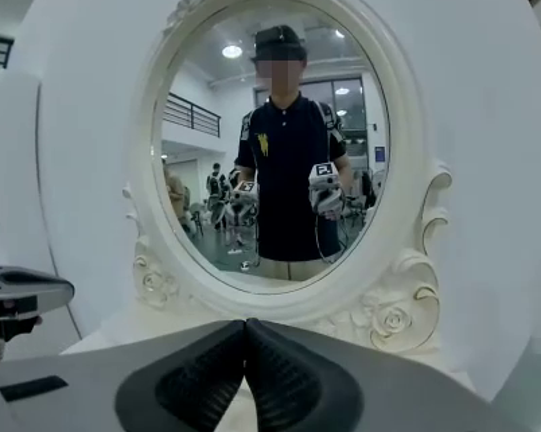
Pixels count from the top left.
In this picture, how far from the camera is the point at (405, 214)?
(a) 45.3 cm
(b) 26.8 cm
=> b
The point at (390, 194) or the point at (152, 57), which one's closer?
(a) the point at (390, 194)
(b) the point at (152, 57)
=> a
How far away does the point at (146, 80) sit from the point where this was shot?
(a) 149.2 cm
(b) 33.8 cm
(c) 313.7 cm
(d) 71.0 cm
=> b
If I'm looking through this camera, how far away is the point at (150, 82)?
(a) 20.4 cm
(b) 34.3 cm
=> b
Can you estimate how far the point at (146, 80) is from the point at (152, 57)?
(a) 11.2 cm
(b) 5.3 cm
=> b
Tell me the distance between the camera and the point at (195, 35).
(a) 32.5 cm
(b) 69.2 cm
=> a
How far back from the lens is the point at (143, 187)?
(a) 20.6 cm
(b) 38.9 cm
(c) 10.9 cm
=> b
